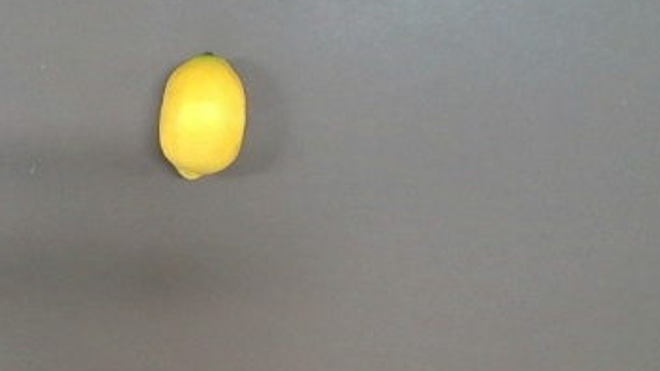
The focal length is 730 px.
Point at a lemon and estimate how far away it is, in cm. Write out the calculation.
Pixel: (203, 118)
Edge pixels: (202, 55), (202, 175)
Size in the image = 175 − 55 = 120 px
Actual size ≈ 8.5 cm
Distance = focal length × actual size ÷ size in the image = 730 × 8.5 ÷ 120 = 51.7 cm
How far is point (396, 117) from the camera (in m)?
0.552
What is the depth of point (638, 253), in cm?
56.0
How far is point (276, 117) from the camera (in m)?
0.558
